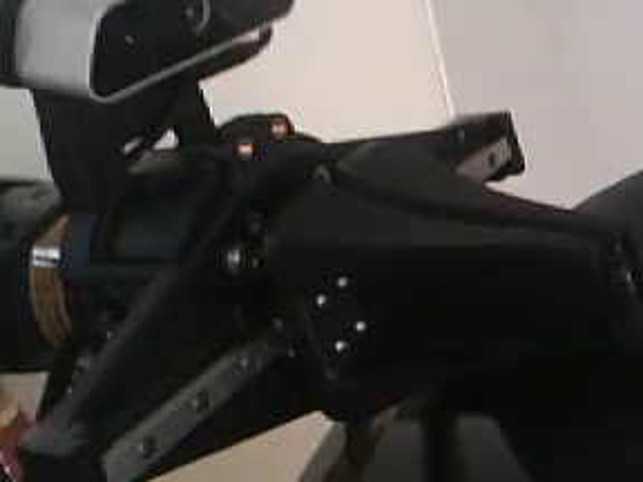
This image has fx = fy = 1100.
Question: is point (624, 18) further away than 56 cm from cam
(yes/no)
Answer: Yes.

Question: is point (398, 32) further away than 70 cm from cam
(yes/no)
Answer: Yes.

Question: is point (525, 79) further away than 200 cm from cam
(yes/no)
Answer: No.

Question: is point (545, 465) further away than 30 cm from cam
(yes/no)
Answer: No.

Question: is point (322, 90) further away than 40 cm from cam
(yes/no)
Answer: Yes.

